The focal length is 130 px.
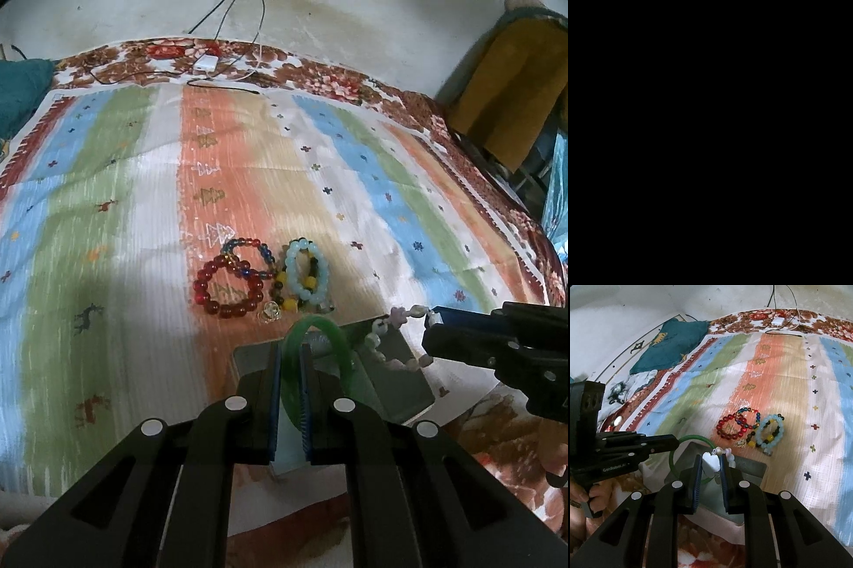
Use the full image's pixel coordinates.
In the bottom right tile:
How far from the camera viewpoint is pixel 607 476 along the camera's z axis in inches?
3.59

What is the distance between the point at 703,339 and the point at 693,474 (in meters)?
0.91

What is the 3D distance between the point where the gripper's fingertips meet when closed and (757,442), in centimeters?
15.3

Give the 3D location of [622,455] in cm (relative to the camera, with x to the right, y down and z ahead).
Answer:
(-9.2, 2.9, 11.3)

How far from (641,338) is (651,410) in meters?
0.74

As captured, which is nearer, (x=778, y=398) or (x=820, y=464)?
(x=820, y=464)

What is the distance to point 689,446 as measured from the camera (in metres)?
0.23

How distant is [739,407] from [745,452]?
0.12 metres

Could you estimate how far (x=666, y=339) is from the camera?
763mm

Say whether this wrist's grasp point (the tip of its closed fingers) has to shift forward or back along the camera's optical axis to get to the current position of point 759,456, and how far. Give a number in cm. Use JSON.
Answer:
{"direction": "forward", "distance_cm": 11.4}

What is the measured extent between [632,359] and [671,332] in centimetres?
34.4

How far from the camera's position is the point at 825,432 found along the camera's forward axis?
7.98 inches

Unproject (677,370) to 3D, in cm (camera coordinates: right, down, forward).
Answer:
(-17.3, -28.3, 61.9)

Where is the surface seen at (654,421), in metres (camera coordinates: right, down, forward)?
(-0.192, -0.018, 0.423)

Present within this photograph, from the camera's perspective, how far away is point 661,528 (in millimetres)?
42

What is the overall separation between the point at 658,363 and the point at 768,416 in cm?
68.8

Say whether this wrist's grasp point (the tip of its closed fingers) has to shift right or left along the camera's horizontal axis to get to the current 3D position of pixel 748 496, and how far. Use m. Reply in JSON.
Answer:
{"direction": "right", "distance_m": 0.018}

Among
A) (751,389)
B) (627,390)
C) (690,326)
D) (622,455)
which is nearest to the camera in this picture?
(622,455)

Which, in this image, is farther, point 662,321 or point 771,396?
point 662,321

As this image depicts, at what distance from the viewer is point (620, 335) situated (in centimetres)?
63.8

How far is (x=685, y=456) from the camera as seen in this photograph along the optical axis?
0.23m

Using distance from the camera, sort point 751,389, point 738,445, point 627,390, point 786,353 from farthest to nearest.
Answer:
1. point 627,390
2. point 786,353
3. point 751,389
4. point 738,445

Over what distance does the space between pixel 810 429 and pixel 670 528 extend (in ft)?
0.95

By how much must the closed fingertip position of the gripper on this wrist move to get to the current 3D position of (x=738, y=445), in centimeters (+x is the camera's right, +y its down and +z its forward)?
(5.4, 0.1, 14.4)

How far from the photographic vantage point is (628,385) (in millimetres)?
637

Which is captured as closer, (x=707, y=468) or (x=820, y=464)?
(x=707, y=468)

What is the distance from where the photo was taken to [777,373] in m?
0.35
